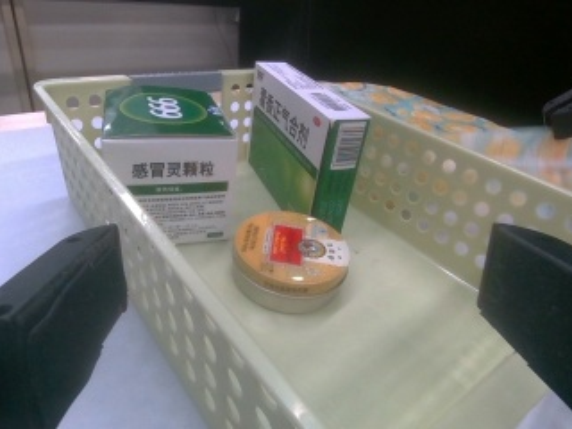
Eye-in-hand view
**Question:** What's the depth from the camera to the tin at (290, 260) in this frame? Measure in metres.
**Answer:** The depth is 0.220 m.

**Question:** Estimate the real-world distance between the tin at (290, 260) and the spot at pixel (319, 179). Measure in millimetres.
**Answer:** 58 mm or so.

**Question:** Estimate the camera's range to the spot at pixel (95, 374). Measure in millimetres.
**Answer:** About 172 mm.

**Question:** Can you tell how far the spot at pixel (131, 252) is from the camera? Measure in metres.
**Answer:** 0.174 m.

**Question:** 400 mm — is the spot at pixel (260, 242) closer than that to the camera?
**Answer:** yes

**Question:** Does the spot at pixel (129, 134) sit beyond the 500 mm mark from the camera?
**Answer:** no

